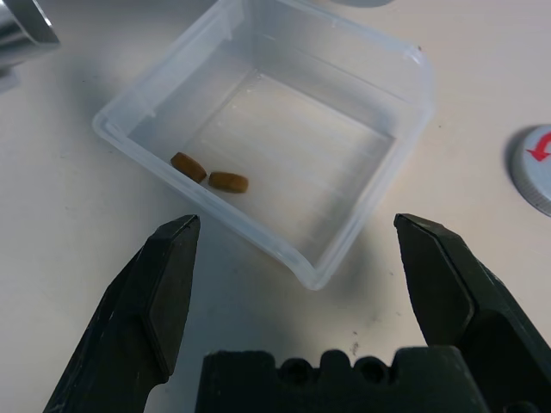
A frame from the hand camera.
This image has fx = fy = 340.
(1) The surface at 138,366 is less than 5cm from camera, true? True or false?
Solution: false
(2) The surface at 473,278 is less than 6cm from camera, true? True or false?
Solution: false
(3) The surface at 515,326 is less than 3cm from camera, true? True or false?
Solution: false
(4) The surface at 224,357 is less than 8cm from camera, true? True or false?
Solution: true
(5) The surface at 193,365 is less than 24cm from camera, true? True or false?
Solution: true
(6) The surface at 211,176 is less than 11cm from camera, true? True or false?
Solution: false
